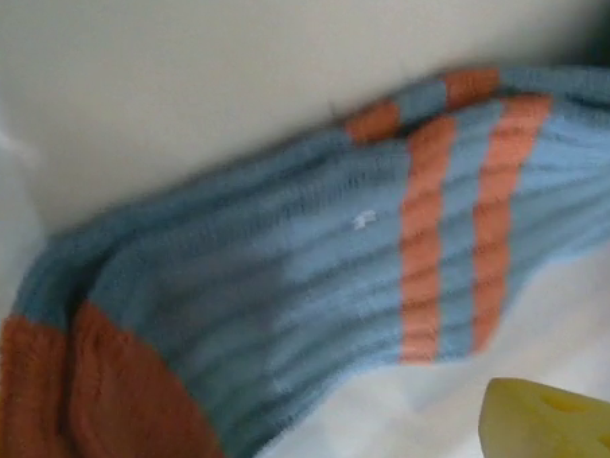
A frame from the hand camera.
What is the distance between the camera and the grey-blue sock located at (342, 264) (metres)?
Roughly 0.117m
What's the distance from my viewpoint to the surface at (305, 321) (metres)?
Roughly 0.122m
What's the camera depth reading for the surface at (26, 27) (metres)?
Roughly 0.059m
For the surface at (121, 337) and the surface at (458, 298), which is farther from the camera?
The surface at (458, 298)
